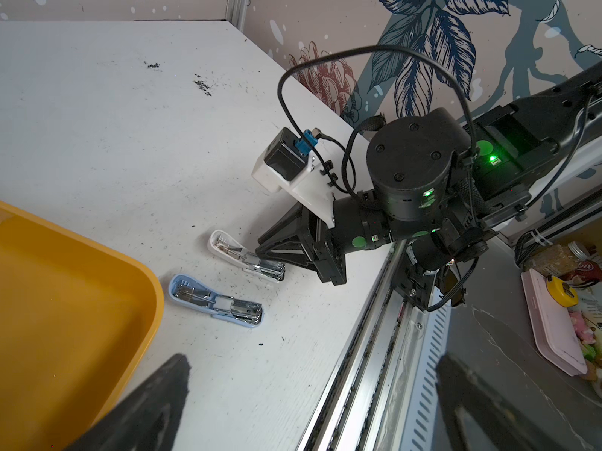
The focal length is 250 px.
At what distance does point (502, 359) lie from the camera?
431 mm

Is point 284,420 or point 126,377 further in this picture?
point 284,420

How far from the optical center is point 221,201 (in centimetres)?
38.9

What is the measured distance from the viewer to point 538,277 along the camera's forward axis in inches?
22.29

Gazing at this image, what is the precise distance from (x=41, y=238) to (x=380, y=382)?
40.2 cm

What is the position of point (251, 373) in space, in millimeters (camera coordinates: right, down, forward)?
(-54, 151, 284)

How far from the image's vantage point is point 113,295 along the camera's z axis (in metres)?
0.28

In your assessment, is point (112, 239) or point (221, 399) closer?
point (221, 399)

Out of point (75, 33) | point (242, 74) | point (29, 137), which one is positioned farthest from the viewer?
point (242, 74)

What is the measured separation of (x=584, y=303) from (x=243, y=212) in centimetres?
77.1

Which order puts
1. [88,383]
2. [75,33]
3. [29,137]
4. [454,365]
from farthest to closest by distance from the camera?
[75,33]
[29,137]
[88,383]
[454,365]

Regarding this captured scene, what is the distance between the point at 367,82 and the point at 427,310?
1.786ft

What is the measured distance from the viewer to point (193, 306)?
27.6 centimetres

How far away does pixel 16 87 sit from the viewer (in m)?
0.36

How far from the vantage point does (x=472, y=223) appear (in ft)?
0.72

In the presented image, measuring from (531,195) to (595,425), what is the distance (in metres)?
0.52

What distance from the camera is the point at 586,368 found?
458mm

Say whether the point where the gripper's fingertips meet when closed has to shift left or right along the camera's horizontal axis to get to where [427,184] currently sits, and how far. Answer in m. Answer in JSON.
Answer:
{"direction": "right", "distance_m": 0.083}

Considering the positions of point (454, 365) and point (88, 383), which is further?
point (88, 383)

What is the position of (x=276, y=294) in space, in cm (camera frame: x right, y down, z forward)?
(-3.2, 8.6, 34.5)

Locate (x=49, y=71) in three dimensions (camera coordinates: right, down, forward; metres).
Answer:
(-0.382, -0.219, 0.398)

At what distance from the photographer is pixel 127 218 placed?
32.4 cm

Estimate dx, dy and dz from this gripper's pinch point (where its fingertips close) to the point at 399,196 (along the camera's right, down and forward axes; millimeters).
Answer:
(67, -68, 85)

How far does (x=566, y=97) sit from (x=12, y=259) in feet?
1.73

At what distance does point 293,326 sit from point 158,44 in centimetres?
60.1

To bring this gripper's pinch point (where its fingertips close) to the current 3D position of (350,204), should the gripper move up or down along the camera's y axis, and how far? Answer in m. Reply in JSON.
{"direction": "up", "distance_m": 0.069}

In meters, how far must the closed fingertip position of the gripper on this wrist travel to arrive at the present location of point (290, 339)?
0.24
